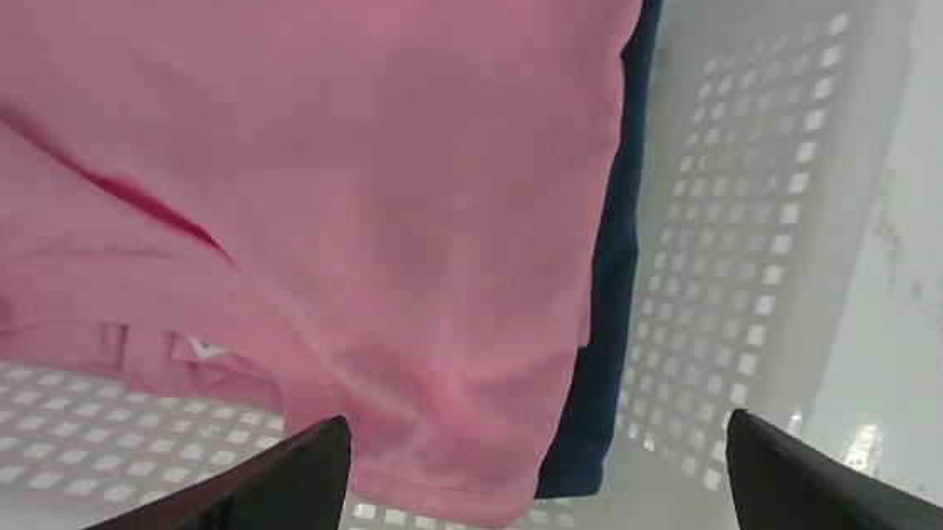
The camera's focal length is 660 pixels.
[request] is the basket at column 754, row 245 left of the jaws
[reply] no
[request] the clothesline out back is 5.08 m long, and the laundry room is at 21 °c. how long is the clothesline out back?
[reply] the clothesline out back is 5.08 m long.
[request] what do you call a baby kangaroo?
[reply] a joey
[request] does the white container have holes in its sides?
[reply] yes, it does
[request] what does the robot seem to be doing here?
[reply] handling clothes or laundry in a basket
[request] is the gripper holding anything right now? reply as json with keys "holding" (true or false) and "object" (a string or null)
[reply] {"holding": false, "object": null}
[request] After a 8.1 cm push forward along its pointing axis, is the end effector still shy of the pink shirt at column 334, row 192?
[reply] yes
